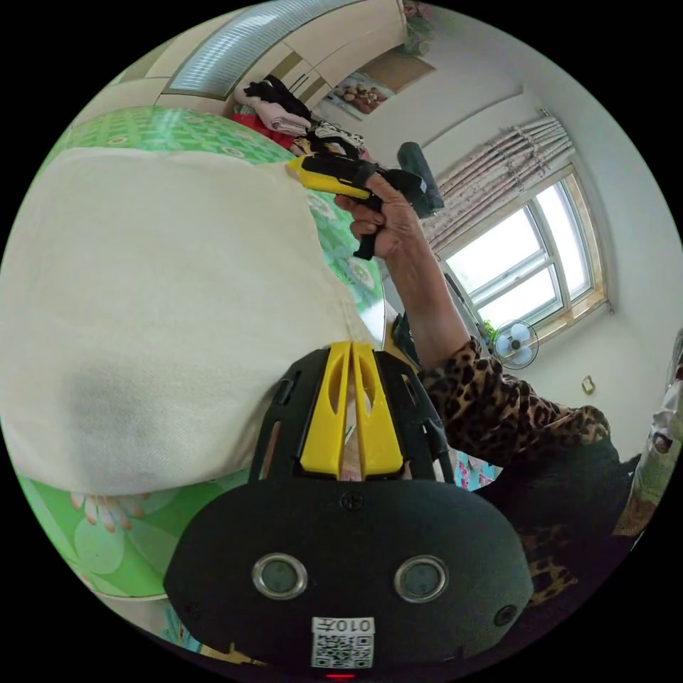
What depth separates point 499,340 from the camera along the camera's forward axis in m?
1.993

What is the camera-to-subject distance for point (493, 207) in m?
1.338

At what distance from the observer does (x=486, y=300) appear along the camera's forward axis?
2343 mm

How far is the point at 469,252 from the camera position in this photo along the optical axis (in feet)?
6.917

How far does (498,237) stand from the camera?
185.2cm

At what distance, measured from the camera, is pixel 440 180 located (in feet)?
4.427

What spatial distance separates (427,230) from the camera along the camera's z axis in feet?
5.556

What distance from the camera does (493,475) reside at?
154.1 centimetres

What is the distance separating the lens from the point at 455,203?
4.667 ft
